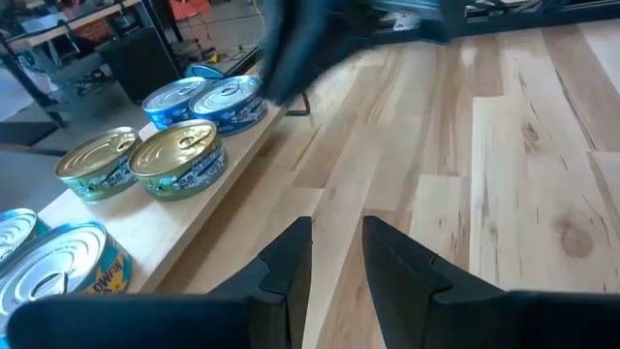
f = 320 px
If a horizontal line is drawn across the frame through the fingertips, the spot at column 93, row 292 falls below it.
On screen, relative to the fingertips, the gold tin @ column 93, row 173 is higher.
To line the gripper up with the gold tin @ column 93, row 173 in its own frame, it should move 218 millimeters left and 42 millimeters down.
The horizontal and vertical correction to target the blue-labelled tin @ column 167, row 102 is 189 millimeters left and 11 millimeters up.
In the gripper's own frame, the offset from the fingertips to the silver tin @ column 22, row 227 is 241 millimeters left, 67 millimeters down and 122 millimeters forward.
